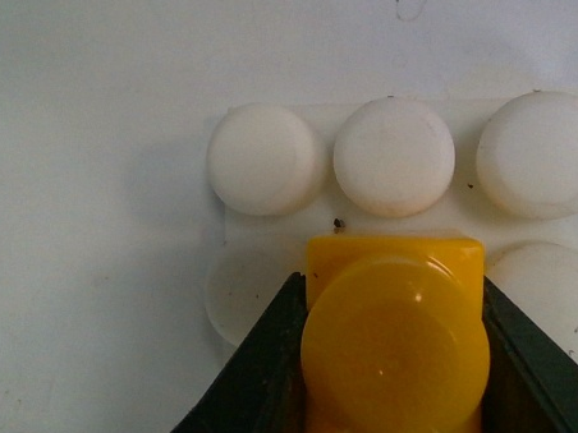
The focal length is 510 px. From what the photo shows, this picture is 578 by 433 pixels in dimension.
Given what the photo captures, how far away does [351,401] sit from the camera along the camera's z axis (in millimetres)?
71

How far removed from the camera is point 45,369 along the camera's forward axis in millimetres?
161

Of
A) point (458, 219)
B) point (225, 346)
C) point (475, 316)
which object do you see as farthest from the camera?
point (225, 346)

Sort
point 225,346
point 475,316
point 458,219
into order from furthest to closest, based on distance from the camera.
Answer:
point 225,346 → point 458,219 → point 475,316

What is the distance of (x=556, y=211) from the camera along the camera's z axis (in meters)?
0.092

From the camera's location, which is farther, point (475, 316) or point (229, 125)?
point (229, 125)

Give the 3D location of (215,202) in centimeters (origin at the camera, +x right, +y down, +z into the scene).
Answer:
(-2.0, -0.4, 14.1)

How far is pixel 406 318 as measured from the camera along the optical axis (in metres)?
0.071

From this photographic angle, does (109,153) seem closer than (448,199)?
No

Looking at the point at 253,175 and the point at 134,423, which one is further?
the point at 134,423

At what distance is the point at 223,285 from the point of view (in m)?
0.117

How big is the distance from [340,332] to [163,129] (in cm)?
9.4

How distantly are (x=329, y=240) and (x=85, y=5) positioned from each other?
11.5 cm

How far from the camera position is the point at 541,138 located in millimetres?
91

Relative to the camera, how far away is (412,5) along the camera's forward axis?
124mm

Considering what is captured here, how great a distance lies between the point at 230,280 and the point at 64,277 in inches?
2.64

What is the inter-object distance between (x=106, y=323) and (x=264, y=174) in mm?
76

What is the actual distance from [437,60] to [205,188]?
70 millimetres

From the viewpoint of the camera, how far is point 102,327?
15.4 cm

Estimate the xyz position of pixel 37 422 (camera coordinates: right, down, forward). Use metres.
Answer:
(-0.075, 0.062, 0.162)

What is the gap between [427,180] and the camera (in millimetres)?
99

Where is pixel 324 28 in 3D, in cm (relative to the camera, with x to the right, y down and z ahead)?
(0.9, -4.9, 13.1)
